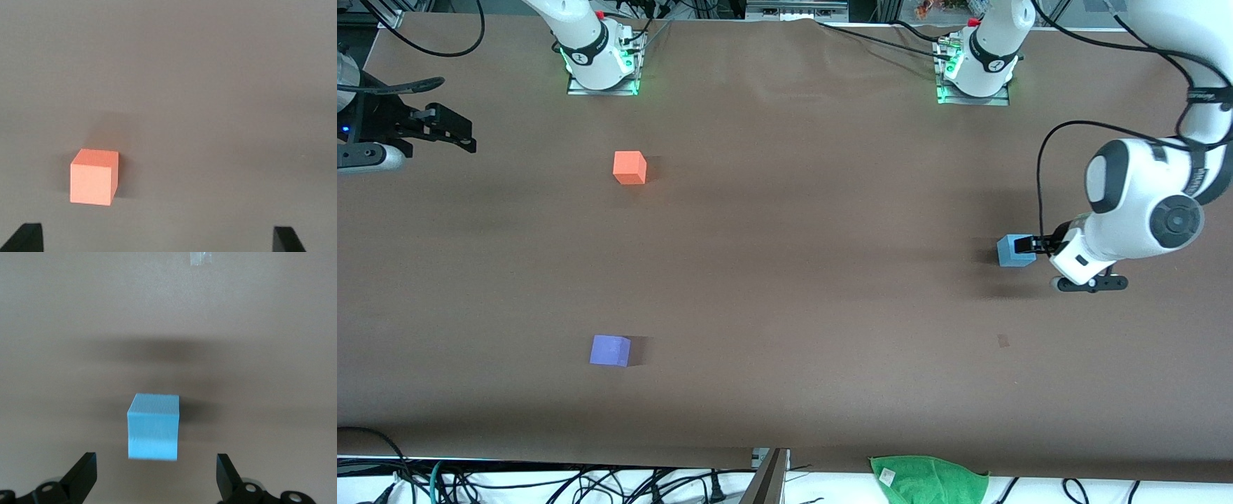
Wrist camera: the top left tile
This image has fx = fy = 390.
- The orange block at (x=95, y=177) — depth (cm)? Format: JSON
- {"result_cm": 57.3}
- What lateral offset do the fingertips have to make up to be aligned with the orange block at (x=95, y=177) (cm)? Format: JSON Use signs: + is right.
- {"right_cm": -12.0}
